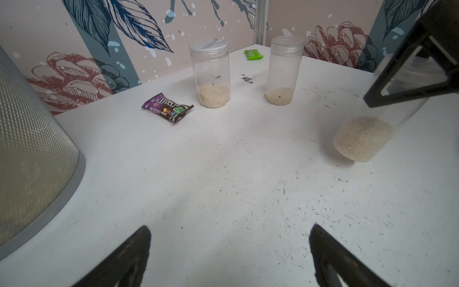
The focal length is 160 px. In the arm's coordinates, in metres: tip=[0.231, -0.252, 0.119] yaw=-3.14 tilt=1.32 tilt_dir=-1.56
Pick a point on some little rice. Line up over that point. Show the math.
Little rice: at (213, 95)
Where the gripper would land: (233, 277)
Offset right in the picture ≈ -0.039 m
Offset up in the picture ≈ 0.302 m
Picture right, in the arm's axes = (cos(yaw), sin(yaw)) = (cos(-3.14), sin(-3.14)) = (-1.000, -0.002)
Picture up, in the arm's axes = (-sin(yaw), cos(yaw)) = (0.002, -1.000)
Move = offset right × picture right + offset up × picture up = -0.039 × (-1.000, -0.002) + 0.302 × (0.002, -1.000) = (0.040, -0.302) m
Target = tip + move = (0.231, -0.252) + (0.040, -0.302) = (0.271, -0.554) m
Length of the move = √(0.040² + (-0.302)²) = 0.305 m
Lined up before moving (within 0.02 m)? 0.305 ≥ 0.02, so no
